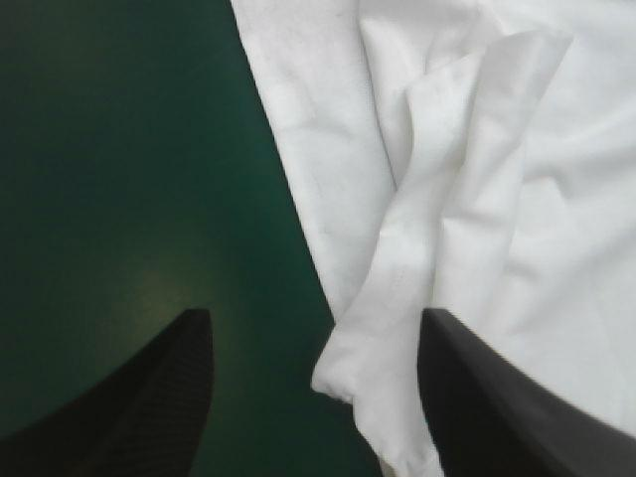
Q: Determine whether the teal-green cover seen at column 120, row 148 is located at a distance greater than 10 cm from the camera. Answer yes or no.
A: Yes.
Q: When you look at this picture and think about how far things are from the camera, which would you say is nearer, the spot at pixel column 71, row 423 or the spot at pixel column 203, row 363?
A: The spot at pixel column 71, row 423.
Q: Can you tell if the spot at pixel column 401, row 33 is more than 10 cm away from the camera? Answer yes or no.
A: Yes.
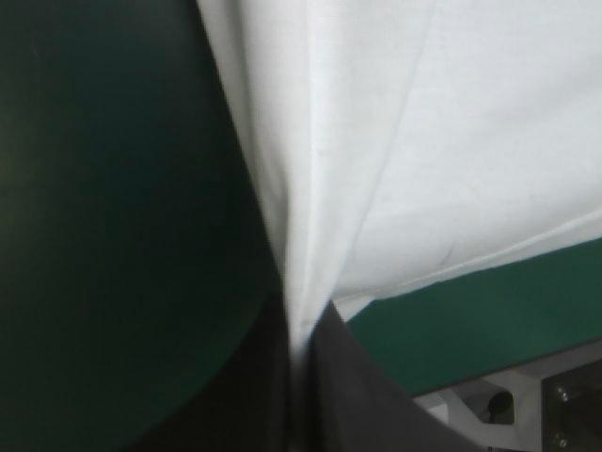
Q: Determine whether the spot at pixel column 392, row 356 is located at a distance greater than 40 cm from the camera. Answer yes or no.
A: No.
Q: When you look at this picture and think about how far things are from the camera, which would you say is nearer, the spot at pixel column 77, row 179 or the spot at pixel column 123, row 394?
A: The spot at pixel column 77, row 179.
Q: Can you tell if the spot at pixel column 57, row 132 is more than 20 cm away from the camera? Answer yes or no.
A: No.
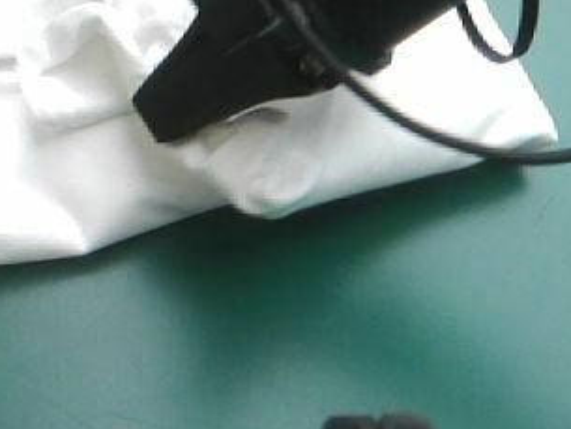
Q: Determine whether the T-shirt seen at column 27, row 150 is located at a distance greater than 80 cm from the camera. Answer yes or no.
A: No.
Q: Can you tell if the spot at pixel column 81, row 203 is more than 70 cm away from the camera? Answer yes or no.
A: No.
